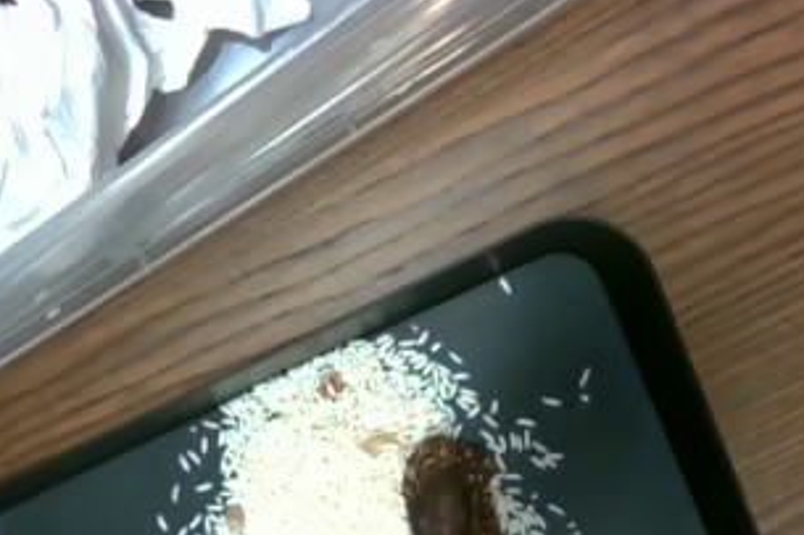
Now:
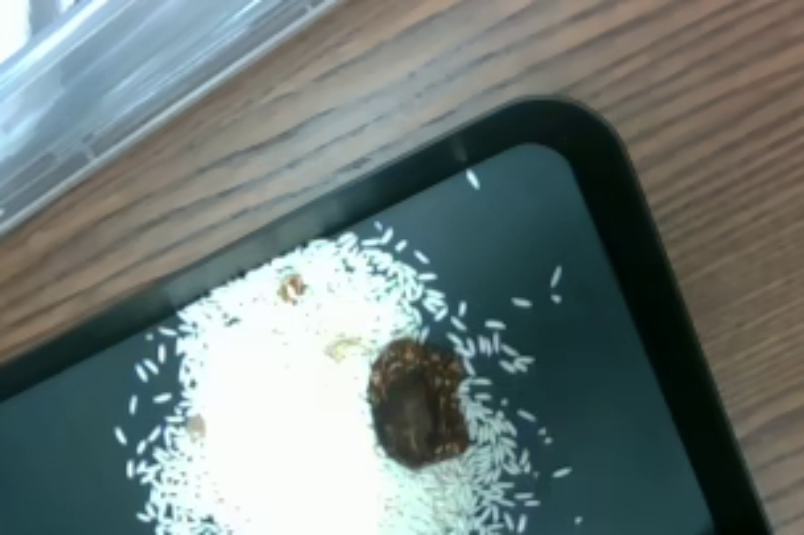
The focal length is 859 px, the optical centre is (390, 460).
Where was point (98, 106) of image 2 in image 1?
[153, 216]
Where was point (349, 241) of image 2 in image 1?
[386, 342]
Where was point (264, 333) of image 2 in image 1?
[304, 428]
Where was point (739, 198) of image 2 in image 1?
[760, 305]
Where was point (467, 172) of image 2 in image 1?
[500, 279]
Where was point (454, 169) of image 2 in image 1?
[488, 276]
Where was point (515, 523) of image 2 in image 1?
out of view
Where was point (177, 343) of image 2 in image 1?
[219, 436]
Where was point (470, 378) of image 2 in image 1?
[501, 473]
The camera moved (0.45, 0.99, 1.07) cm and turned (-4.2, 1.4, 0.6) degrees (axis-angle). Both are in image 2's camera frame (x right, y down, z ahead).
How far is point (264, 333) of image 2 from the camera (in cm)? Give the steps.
In image 1: (304, 428)
Lens distortion: small
Corrected for the turn = (304, 428) rotated by (4.2, -1.4, -0.6) degrees = (282, 366)
Disparity in y = 366 − 333 = 33 px
Pixels from centre = 366 − 460 = -94 px
Depth = (focal length × move down − pixels from centre × move ahead) ÷ disparity = (859 × 0.99 − (-94) × 1.07) ÷ 33 = (850.41 − (-100.58)) ÷ 33 = 950.99 ÷ 33 = 28.8 cm
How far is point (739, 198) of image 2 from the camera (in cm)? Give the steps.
In image 1: (760, 305)
Lens distortion: small
Corrected for the turn = (760, 305) rotated by (4.2, -1.4, -0.6) degrees = (739, 237)
Disparity in y = 237 − 198 = 39 px
Pixels from centre = 237 − 460 = -223 px
Depth = (focal length × move down − pixels from centre × move ahead) ÷ disparity = (859 × 0.99 − (-223) × 1.07) ÷ 39 = (850.41 − (-238.61)) ÷ 39 = 1089.02 ÷ 39 = 27.9 cm
